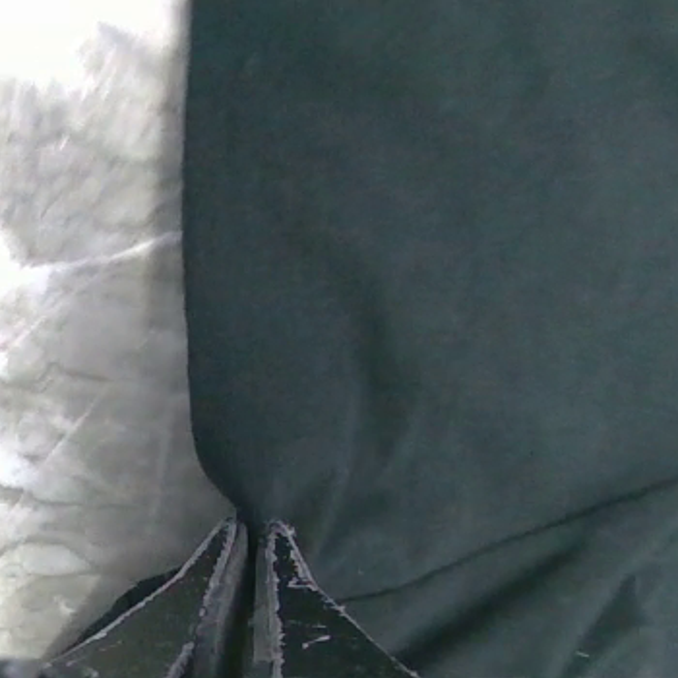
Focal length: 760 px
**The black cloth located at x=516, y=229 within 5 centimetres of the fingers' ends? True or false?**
False

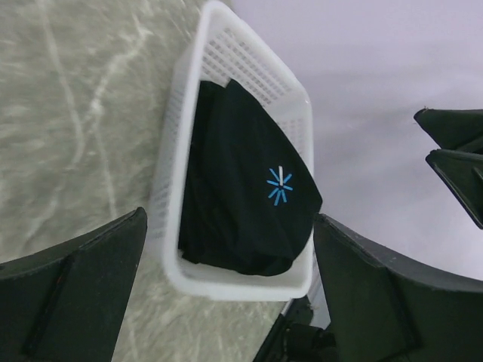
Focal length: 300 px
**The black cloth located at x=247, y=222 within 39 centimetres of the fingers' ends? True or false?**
True

